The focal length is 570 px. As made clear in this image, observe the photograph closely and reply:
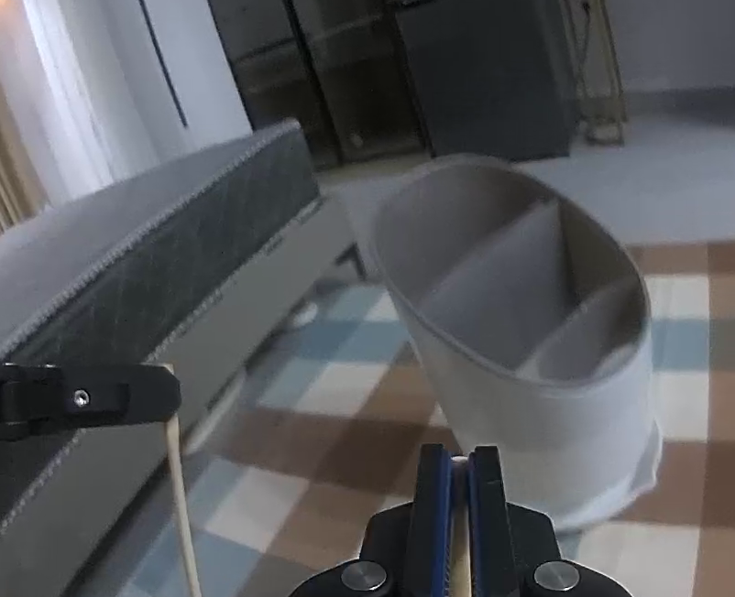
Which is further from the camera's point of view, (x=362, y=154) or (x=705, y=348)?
(x=362, y=154)

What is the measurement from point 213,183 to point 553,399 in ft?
2.994

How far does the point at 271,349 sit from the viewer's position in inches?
51.18

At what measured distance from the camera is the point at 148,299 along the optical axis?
0.879m

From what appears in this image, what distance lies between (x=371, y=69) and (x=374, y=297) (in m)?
1.663

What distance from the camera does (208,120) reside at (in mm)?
2456

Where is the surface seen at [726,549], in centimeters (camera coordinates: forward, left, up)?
(21.8, -17.3, -12.6)

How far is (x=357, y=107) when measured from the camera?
2.123m

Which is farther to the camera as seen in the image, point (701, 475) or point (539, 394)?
point (701, 475)

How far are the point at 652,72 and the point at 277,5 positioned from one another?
1.523 metres

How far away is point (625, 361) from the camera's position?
0.732 feet

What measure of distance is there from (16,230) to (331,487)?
6.742ft

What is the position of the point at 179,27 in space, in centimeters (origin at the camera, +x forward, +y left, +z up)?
(224.2, 88.6, 120.3)

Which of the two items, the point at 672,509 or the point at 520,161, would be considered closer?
the point at 672,509

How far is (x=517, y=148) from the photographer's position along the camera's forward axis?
6.067 feet

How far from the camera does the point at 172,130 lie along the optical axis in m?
2.574

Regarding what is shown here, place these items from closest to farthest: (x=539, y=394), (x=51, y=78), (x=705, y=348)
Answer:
1. (x=539, y=394)
2. (x=705, y=348)
3. (x=51, y=78)

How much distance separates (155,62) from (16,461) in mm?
2264

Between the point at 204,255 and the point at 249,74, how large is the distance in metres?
1.531

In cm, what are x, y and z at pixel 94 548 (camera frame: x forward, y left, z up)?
(75.5, 44.5, -38.1)

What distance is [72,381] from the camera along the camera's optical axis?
149mm

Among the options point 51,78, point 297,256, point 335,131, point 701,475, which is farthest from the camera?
point 51,78

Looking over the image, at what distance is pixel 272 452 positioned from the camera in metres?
0.419
